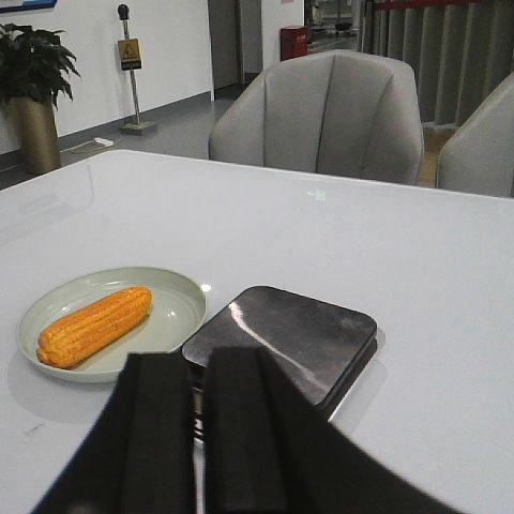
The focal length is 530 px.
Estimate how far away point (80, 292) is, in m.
0.618
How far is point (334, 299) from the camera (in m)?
0.583
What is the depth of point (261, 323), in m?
0.488
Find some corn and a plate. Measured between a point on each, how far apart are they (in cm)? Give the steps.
Corn: pixel (75, 336), depth ~ 49.8 cm
Plate: pixel (178, 311), depth ~ 57.6 cm
Gap in the image plane ~ 9.7 cm
Depth gap = 57.6 - 49.8 = 7.8 cm
Distance = sqrt(gap in the image plane**2 + depth gap**2) = sqrt(9.7**2 + 7.8**2) = 12.4 cm
